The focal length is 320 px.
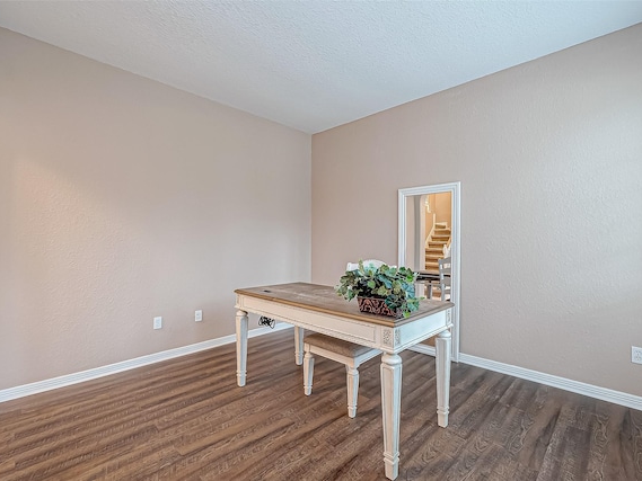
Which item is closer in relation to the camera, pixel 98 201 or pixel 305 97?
pixel 98 201

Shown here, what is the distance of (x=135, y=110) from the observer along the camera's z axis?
122 inches

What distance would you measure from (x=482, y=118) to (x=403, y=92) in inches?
33.4

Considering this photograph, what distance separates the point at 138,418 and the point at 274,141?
3296 mm

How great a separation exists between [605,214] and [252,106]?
11.6ft

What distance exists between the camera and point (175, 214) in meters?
3.35

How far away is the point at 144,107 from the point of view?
315 centimetres

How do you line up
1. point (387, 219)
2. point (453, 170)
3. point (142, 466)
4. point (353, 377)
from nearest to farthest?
point (142, 466) < point (353, 377) < point (453, 170) < point (387, 219)

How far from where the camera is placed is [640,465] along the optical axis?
5.55 ft

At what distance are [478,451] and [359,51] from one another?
9.64 feet

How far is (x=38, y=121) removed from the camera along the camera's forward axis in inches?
102

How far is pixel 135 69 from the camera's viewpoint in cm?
300

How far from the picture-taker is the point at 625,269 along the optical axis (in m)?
2.31

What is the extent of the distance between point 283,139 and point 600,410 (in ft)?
13.7

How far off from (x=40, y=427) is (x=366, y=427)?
6.90 ft

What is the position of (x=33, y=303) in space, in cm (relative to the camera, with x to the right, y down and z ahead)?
(-223, 49, 257)

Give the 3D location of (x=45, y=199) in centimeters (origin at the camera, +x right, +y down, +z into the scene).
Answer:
(-217, -32, 261)

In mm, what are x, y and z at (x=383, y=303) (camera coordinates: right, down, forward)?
(334, 337, 1713)

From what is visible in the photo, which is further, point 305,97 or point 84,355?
point 305,97

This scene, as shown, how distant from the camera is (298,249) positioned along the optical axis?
15.1 ft

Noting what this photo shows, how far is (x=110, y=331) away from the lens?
2945mm

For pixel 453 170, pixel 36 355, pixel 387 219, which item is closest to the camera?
pixel 36 355

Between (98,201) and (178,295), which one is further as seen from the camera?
(178,295)
